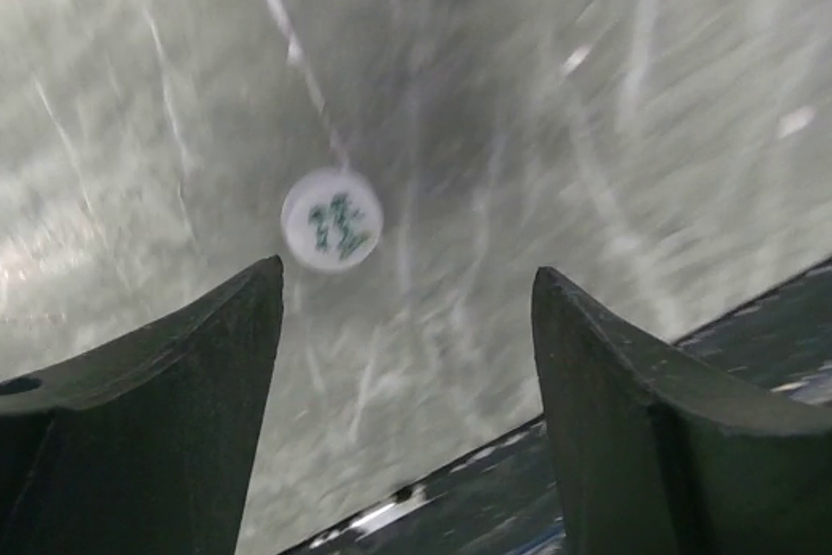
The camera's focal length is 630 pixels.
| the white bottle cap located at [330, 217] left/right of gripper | Left. |
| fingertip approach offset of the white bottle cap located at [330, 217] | 42 mm. |
